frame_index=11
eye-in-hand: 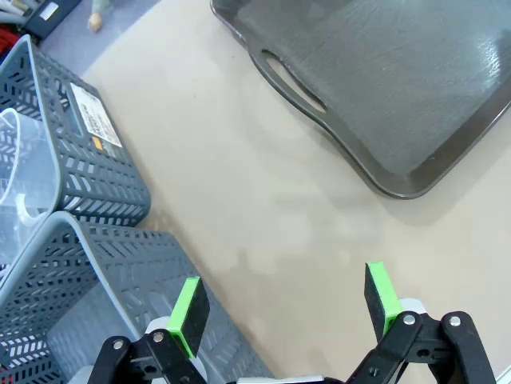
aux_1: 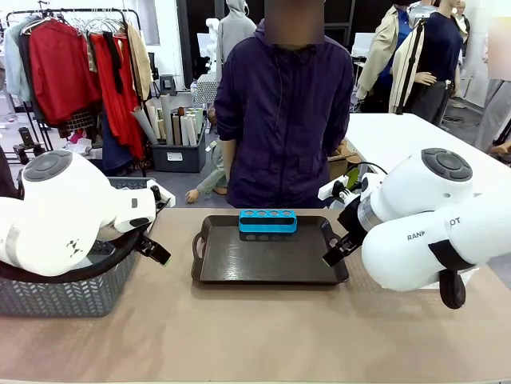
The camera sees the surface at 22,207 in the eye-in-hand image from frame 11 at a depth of 20.1 centimetres.
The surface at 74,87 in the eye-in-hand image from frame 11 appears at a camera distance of 25.1 centimetres.
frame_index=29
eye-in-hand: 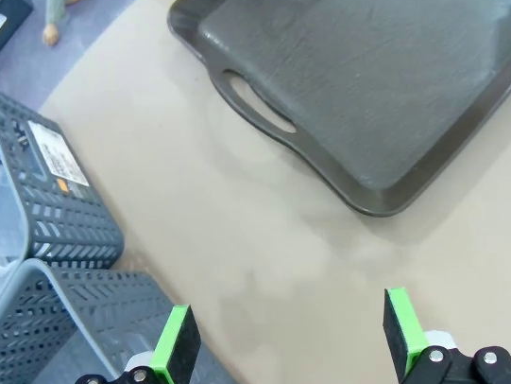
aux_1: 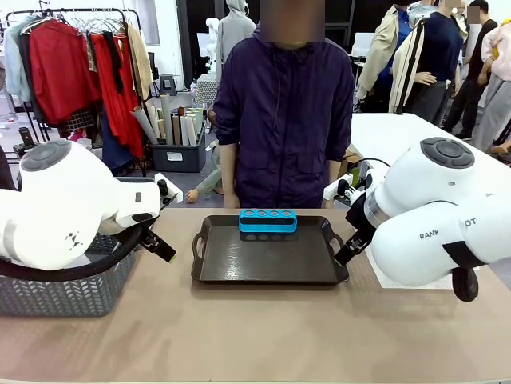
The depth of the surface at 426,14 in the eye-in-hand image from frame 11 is 22.4 centimetres.
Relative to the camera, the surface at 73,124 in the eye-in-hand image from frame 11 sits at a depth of 21.2 centimetres.
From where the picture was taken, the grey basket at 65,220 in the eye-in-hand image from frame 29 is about 23.8 centimetres away.
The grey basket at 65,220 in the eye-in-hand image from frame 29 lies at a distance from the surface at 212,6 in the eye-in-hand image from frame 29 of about 25.1 centimetres.
